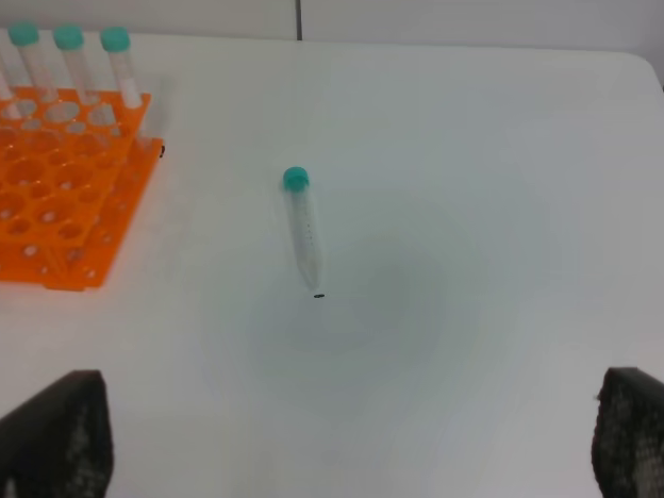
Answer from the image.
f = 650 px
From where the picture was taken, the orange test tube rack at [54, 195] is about 465 mm away.
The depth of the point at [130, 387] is 426 mm.
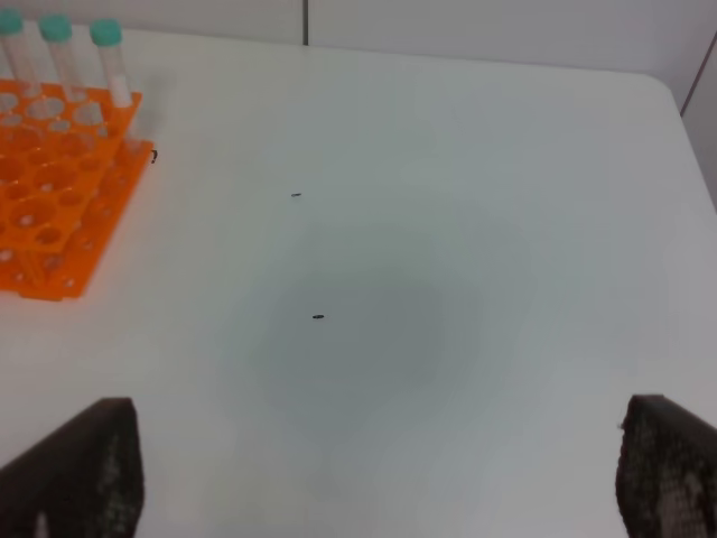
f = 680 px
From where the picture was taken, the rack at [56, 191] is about 462 mm away.
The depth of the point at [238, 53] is 681 mm.
